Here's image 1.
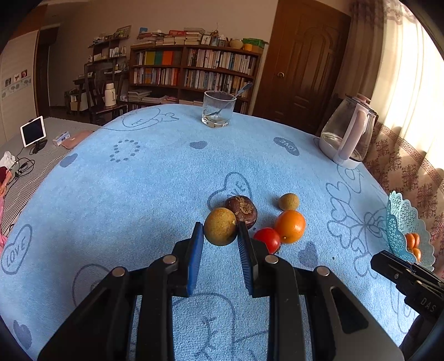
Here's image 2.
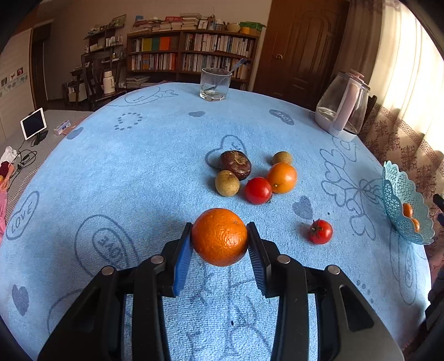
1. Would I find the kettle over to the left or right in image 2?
left
